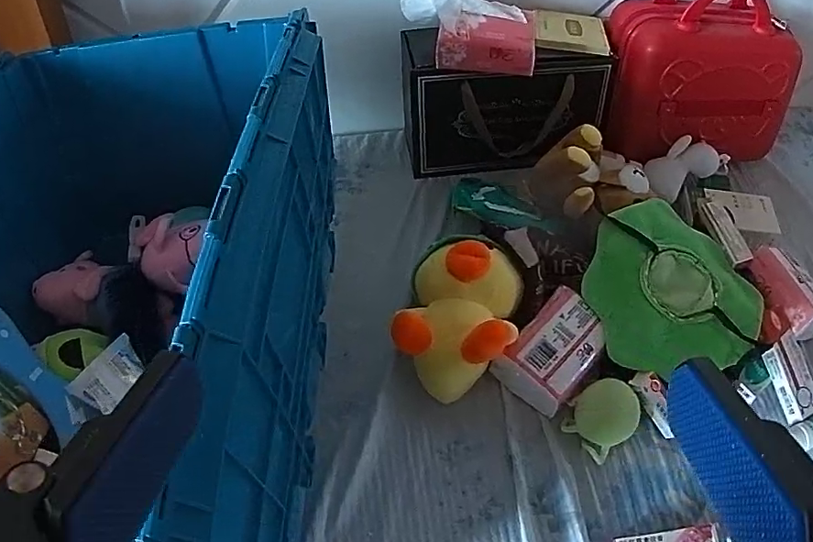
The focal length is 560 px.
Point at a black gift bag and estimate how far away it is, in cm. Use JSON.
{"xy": [506, 117], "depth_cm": 73.3}
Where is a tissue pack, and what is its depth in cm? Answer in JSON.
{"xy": [488, 39], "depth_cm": 63.9}
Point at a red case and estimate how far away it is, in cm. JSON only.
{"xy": [708, 76], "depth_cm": 68.1}
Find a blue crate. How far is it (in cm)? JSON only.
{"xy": [249, 310], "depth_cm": 30.9}
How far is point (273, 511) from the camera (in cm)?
30.7
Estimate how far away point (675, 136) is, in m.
0.740
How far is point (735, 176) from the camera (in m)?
0.792
